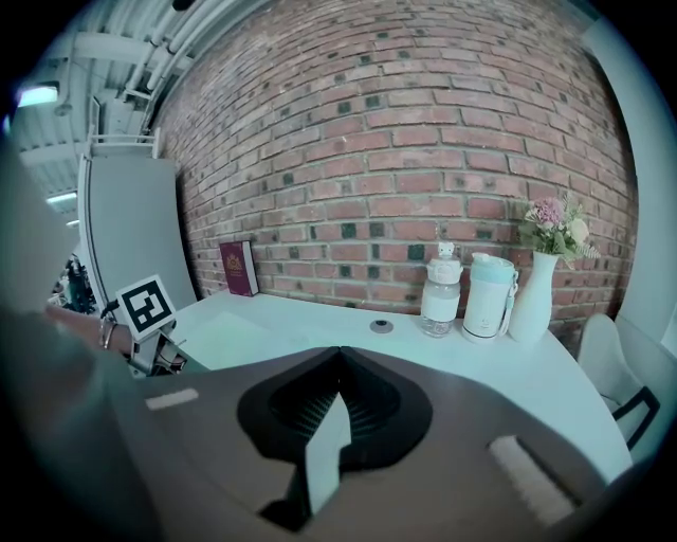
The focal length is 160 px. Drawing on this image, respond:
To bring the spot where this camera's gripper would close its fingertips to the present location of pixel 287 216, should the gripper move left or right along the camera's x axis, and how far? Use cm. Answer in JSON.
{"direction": "left", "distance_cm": 16.5}

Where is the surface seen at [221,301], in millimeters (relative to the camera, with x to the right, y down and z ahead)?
(-489, 131, 555)

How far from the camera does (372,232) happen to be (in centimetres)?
40.5

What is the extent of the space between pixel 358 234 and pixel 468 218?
28.0 centimetres

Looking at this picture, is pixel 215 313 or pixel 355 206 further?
pixel 215 313

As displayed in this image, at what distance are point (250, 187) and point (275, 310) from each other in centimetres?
44.2

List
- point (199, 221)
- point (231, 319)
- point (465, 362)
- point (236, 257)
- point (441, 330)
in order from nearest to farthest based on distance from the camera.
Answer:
point (465, 362), point (441, 330), point (231, 319), point (236, 257), point (199, 221)

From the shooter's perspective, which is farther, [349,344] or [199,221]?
[199,221]

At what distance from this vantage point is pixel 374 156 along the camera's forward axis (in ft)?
1.132

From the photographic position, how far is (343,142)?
356mm

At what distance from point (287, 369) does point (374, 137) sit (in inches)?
18.58

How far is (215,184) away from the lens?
1.812 ft

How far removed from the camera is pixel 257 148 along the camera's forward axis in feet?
1.441

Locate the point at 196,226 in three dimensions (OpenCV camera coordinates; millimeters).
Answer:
(-803, -237, 685)

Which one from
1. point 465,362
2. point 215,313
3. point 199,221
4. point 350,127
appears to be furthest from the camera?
point 199,221

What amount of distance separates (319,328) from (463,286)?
391 millimetres

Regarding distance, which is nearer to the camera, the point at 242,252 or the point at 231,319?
the point at 231,319

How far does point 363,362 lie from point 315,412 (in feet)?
0.148

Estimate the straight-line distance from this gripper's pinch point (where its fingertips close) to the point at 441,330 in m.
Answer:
0.303

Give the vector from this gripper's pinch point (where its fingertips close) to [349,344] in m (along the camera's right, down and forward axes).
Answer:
(0.024, 0.112, 0.223)

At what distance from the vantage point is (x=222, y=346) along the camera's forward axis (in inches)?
11.89

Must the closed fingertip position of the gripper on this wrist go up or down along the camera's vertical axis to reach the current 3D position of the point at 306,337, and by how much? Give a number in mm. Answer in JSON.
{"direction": "down", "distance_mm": 110}

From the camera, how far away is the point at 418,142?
300 millimetres

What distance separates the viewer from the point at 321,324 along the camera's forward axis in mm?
409

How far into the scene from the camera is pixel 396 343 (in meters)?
0.316

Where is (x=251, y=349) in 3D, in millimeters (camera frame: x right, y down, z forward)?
(-198, 177, 300)

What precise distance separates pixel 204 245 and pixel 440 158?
3.436 feet
